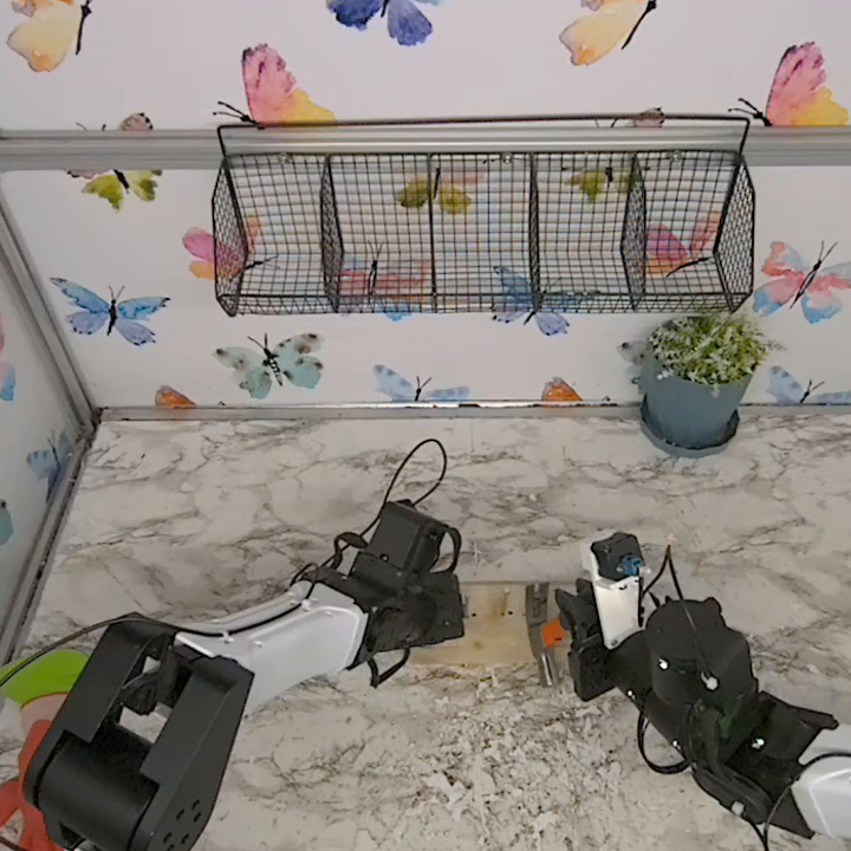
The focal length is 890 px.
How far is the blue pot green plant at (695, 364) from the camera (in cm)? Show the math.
Edges: (643, 342), (747, 387)
True size ≈ 14.0 cm
Apparent size = √((747 - 643)² + (387 - 342)²) = 113 px
Depth = focal length · true size / apparent size = 890 · 14.0 / 113 = 110.3 cm
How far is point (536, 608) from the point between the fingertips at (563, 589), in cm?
13.2
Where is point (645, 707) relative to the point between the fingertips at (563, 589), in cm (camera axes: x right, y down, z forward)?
5.1, 7.9, -13.0
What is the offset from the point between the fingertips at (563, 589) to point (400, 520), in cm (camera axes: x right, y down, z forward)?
-14.8, -6.5, -5.2
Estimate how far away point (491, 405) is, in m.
1.286
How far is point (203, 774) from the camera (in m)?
0.499
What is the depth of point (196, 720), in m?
0.498
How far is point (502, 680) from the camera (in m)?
0.979
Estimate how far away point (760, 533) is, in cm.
110.4
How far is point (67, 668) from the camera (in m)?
1.003
